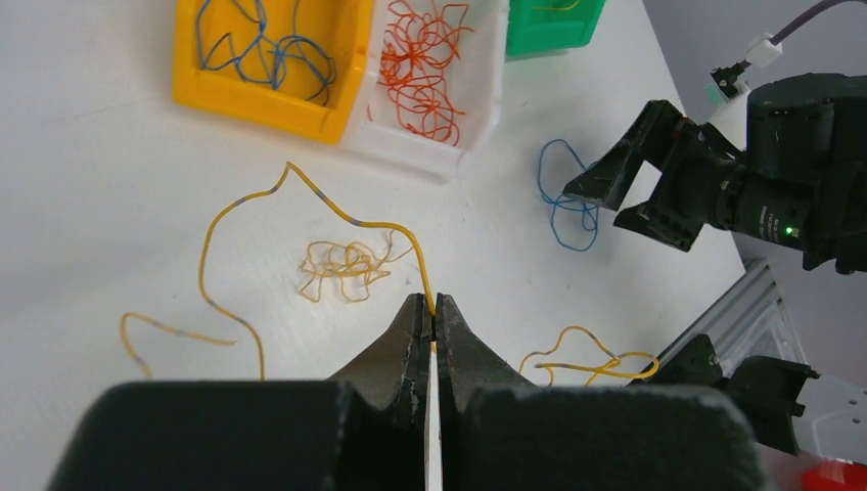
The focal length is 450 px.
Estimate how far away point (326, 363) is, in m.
0.352
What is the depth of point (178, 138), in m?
0.320
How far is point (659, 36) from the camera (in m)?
0.621
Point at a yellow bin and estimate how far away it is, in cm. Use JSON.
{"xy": [332, 20], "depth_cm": 37.7}
